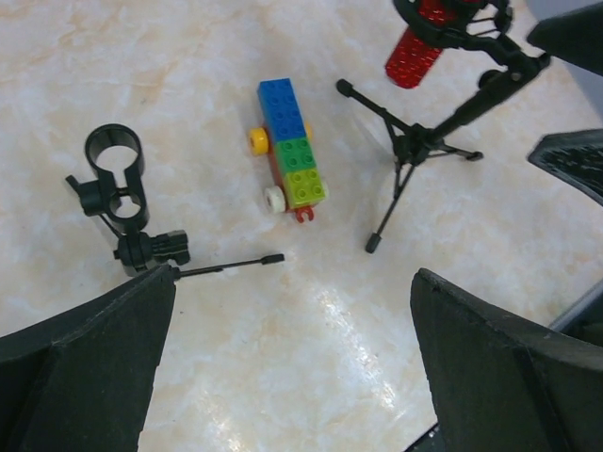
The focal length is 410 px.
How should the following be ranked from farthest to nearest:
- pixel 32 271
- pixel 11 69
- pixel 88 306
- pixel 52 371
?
pixel 11 69 > pixel 32 271 > pixel 88 306 > pixel 52 371

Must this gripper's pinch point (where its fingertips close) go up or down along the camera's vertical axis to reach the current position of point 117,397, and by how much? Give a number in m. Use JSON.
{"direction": "down", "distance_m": 0.025}

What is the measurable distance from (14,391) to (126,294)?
49mm

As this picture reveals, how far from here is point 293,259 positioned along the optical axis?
42.0cm

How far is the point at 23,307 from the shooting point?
1.120ft

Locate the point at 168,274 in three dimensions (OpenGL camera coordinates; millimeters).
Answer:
(-47, -17, -143)

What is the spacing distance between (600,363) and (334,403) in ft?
1.20

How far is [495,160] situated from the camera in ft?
1.71

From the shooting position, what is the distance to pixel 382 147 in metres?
0.48

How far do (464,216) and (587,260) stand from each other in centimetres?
18.7

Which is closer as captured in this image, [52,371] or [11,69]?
[52,371]

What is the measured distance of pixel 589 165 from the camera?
6.82 inches

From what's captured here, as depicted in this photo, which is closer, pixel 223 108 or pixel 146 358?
pixel 146 358

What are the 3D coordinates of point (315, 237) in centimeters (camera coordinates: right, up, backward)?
(1.4, -1.2, -43.1)

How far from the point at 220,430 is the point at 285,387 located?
0.07m

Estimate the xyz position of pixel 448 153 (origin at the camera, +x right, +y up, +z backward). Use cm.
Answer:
(17.2, 8.6, -48.5)

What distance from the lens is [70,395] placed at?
3.15 inches

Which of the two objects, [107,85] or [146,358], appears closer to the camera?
[146,358]

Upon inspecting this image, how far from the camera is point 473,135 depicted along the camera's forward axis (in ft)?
1.71

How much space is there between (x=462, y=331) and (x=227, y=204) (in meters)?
0.33

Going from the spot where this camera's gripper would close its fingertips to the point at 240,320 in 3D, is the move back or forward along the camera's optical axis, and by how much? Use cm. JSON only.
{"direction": "forward", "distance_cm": 24.3}

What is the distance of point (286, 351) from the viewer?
398 millimetres

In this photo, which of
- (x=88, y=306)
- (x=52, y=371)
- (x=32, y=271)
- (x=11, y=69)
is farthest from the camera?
(x=11, y=69)

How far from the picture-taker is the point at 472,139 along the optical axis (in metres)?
0.52

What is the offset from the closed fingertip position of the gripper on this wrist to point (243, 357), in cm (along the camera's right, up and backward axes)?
(-5.0, -10.6, -23.6)

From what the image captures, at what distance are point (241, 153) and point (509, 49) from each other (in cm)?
25.6

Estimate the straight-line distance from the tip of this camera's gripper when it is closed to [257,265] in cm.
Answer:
26.3
